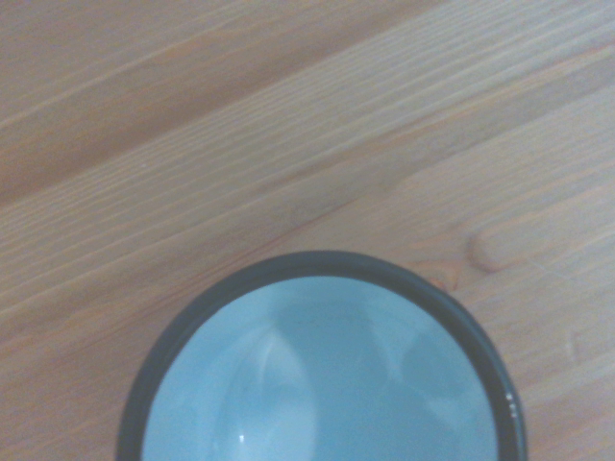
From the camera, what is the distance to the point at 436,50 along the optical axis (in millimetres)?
228

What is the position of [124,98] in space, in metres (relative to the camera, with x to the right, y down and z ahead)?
(-0.075, -0.058, 0.242)

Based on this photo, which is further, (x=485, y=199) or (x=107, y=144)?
(x=107, y=144)

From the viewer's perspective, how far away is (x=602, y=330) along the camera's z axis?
0.652 ft

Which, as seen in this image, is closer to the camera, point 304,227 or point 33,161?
point 304,227

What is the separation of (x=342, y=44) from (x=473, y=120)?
0.060 meters

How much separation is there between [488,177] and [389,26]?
7.3cm

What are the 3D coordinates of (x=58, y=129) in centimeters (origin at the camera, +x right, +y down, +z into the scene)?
(-10.2, -4.5, 24.3)

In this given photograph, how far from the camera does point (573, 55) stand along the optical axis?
221mm

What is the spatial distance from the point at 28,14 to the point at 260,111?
4.63 inches

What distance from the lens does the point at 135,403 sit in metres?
0.145

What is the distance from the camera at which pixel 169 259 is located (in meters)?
0.225

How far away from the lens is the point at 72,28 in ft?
0.831

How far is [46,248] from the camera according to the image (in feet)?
0.764

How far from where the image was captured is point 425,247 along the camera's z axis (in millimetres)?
213

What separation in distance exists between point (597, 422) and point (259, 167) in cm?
14.8

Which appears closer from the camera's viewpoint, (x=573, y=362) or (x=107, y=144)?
(x=573, y=362)
